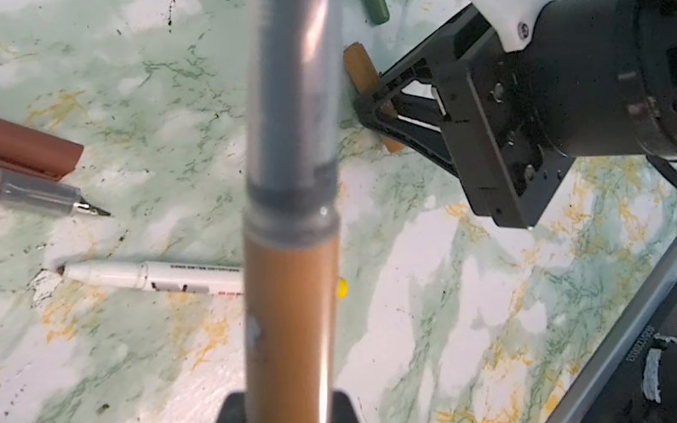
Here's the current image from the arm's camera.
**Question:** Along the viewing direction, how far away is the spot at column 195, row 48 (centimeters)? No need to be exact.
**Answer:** 24 centimetres

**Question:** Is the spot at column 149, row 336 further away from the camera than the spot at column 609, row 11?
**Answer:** yes

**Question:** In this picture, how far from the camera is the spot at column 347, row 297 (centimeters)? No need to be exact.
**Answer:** 29 centimetres

